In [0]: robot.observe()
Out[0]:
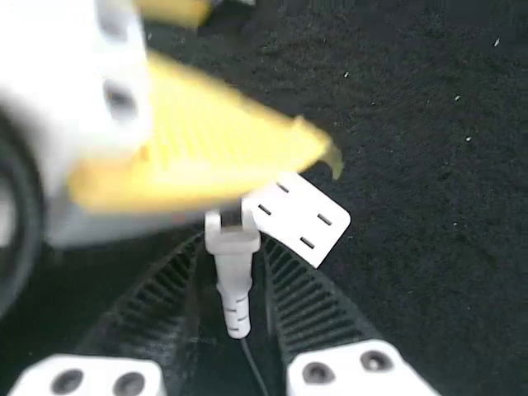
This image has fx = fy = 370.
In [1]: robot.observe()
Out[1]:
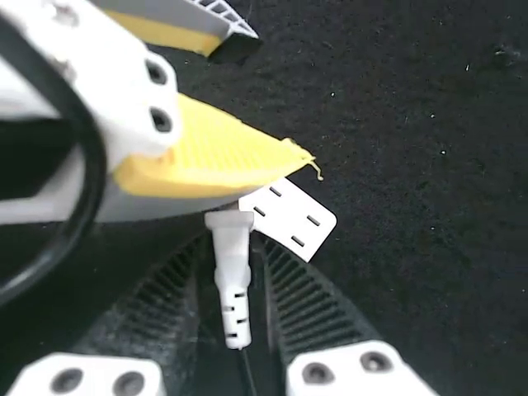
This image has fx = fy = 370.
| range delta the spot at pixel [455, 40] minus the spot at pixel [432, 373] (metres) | 0.058 |
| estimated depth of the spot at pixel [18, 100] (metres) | 0.048 |
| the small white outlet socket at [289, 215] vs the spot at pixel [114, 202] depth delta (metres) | 0.099 |
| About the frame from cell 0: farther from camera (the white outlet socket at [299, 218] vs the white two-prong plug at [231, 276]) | white outlet socket |
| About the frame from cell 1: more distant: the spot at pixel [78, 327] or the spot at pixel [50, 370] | spot at pixel [78, 327] |
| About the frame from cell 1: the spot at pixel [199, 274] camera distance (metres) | 0.109 |
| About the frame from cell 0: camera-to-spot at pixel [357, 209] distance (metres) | 0.177 |
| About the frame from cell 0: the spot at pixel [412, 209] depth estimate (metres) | 0.180 |
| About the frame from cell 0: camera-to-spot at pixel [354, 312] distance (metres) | 0.092 |
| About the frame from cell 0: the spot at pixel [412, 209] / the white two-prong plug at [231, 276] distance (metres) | 0.105 |
